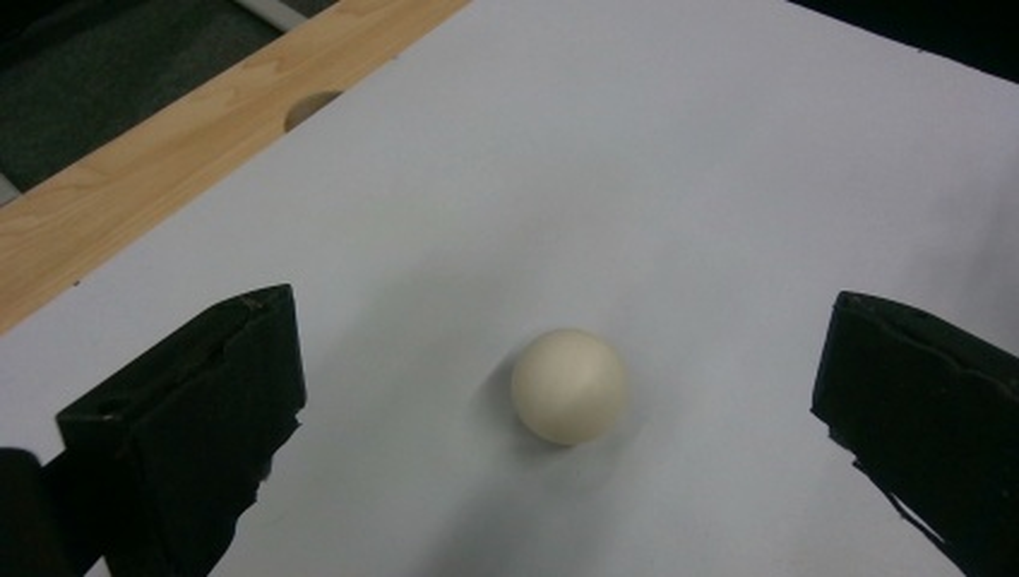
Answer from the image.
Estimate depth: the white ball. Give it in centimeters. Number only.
17

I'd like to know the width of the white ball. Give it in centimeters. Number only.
4

